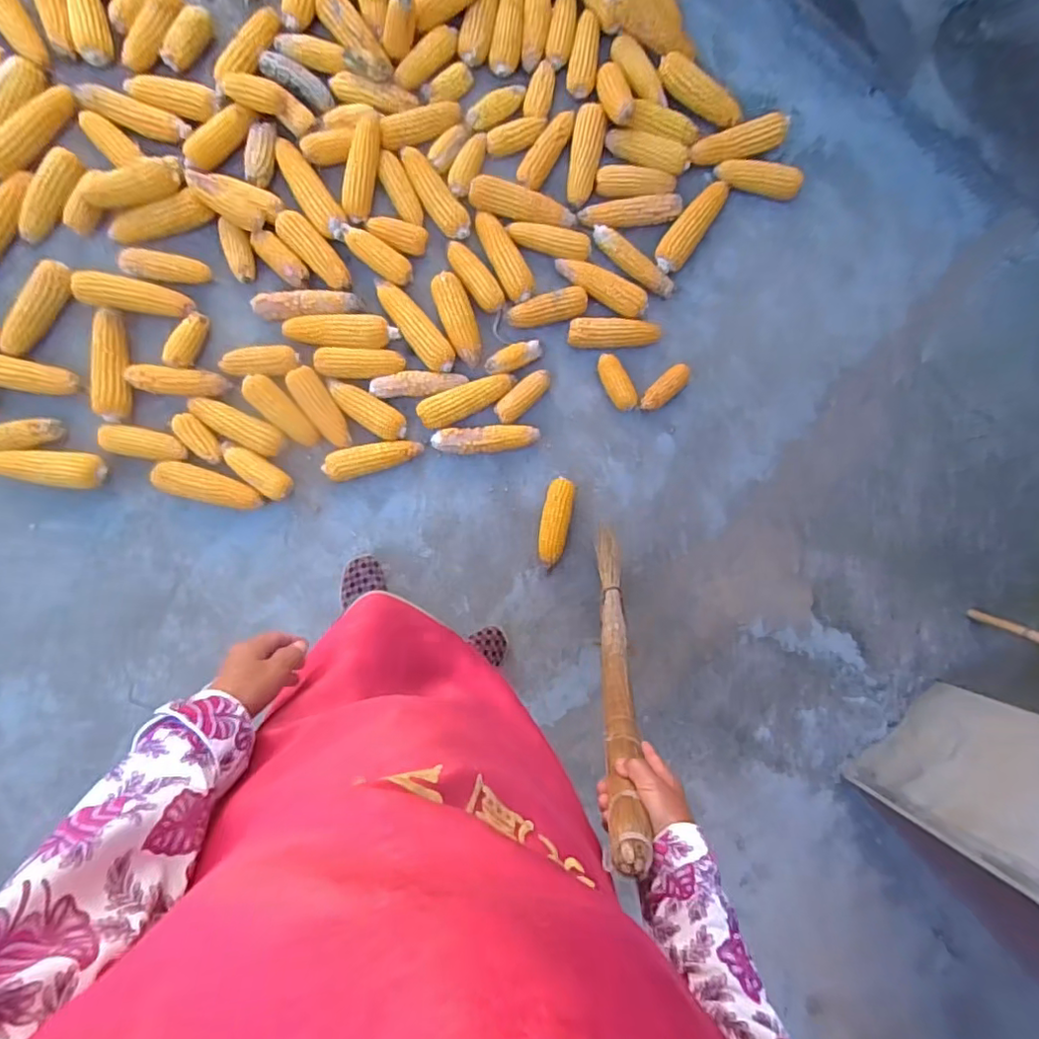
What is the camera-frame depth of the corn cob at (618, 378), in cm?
116.7
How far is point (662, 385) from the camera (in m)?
1.156
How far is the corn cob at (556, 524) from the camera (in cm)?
115.6
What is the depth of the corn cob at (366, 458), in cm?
112.6
